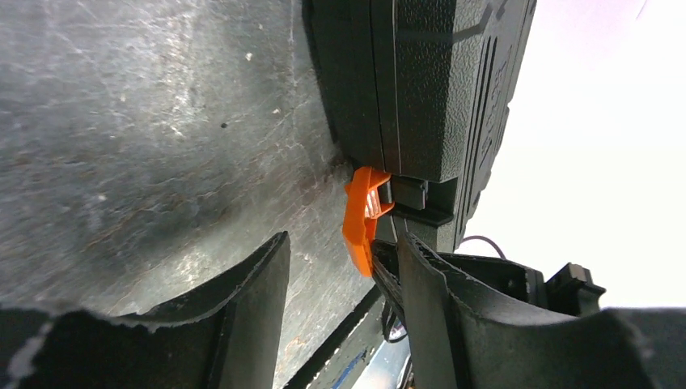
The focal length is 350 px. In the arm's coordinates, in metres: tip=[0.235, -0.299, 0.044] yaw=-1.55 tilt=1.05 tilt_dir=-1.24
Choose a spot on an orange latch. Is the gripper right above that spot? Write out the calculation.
Orange latch: at (365, 208)
Going straight down, the gripper lands at: (276, 212)
Error right in the image: about 0.026 m
Error up in the image: about -0.002 m
Image right, in the arm's axes = (cos(yaw), sin(yaw)) = (cos(-1.55), sin(-1.55)) = (0.021, -1.000)
Image up, in the arm's axes = (-sin(yaw), cos(yaw)) = (1.000, 0.021)
Move = error right * image right + error up * image up = 0.026 * (0.021, -1.000) + (-0.002) * (1.000, 0.021) = (-0.001, -0.026) m
Goal = tip + move = (0.235, -0.299) + (-0.001, -0.026) = (0.234, -0.325) m
Distance to move = sqrt((-0.001)^2 + (-0.026)^2) = 0.026 m
Lined up (within 0.02 m)? 0.026 >= 0.02, so no
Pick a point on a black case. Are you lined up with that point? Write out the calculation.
Black case: at (420, 58)
Going straight down, the gripper lands at: (276, 212)
Error right in the image: about 0.022 m
Error up in the image: about 0.072 m
Image right, in the arm's axes = (cos(yaw), sin(yaw)) = (cos(-1.55), sin(-1.55)) = (0.021, -1.000)
Image up, in the arm's axes = (-sin(yaw), cos(yaw)) = (1.000, 0.021)
Move = error right * image right + error up * image up = 0.022 * (0.021, -1.000) + 0.072 * (1.000, 0.021) = (0.072, -0.020) m
Goal = tip + move = (0.235, -0.299) + (0.072, -0.020) = (0.307, -0.319) m
Distance to move = sqrt(0.072^2 + (-0.020)^2) = 0.075 m
Lined up (within 0.02 m)? 0.075 >= 0.02, so no
